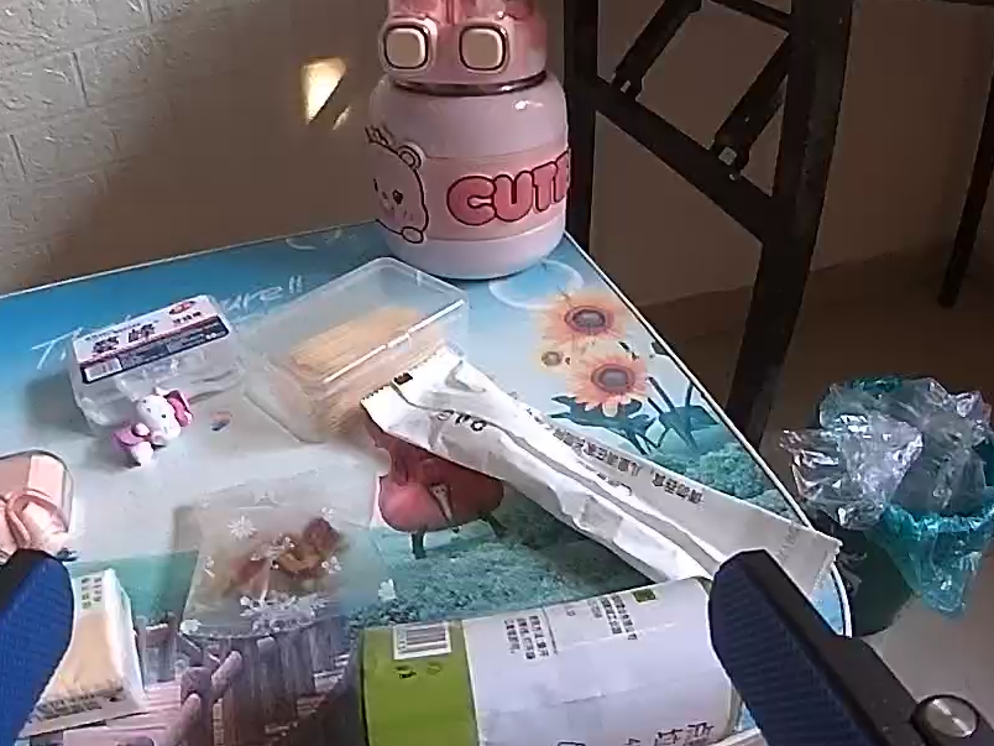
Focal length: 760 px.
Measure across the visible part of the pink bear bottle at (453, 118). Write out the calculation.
Physical size ≈ 9.8 cm
Edges: (370, 118), (565, 118)
Apparent size = 565 - 370 = 195 px
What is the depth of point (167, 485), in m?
0.292
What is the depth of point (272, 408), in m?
0.326
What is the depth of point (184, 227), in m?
0.919
